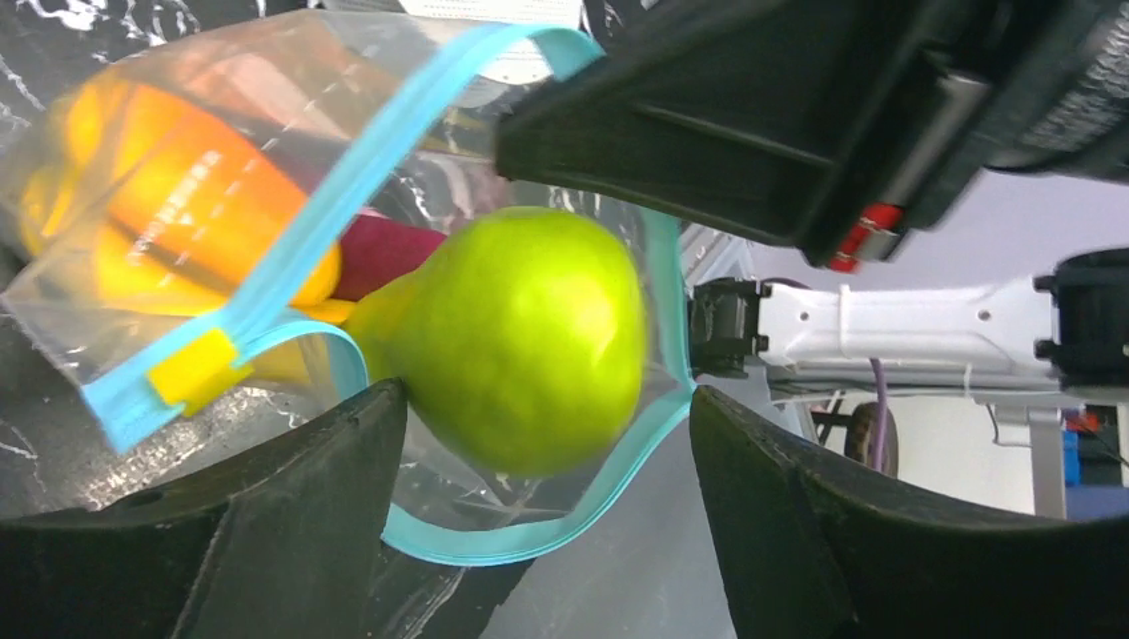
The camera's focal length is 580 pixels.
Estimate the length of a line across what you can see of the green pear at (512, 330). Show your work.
Physical span ≈ 6.6 cm
Edges: (447, 240), (601, 455)
Span in the image = √((601 − 447)² + (455 − 240)²) = 264 px
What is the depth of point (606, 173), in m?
0.15
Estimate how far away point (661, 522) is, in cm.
63.9
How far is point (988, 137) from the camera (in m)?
0.12
